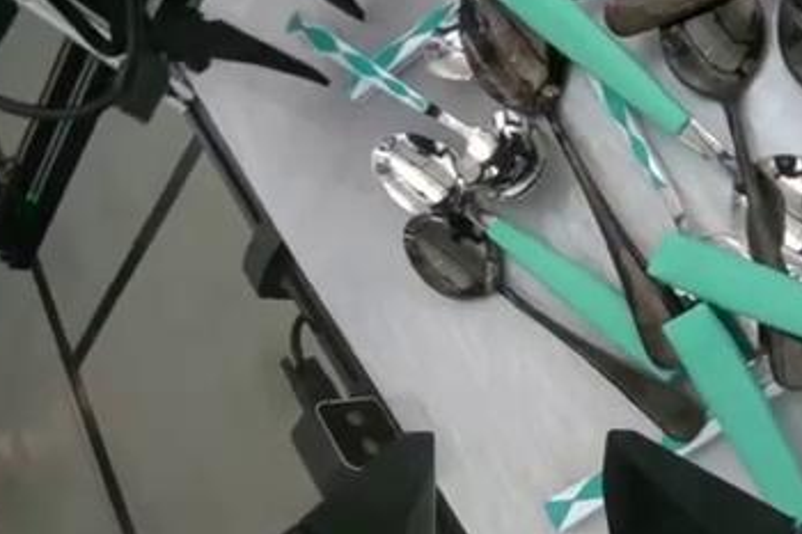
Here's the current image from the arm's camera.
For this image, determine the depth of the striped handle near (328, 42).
40.9 centimeters.
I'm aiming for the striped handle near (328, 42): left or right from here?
Left.
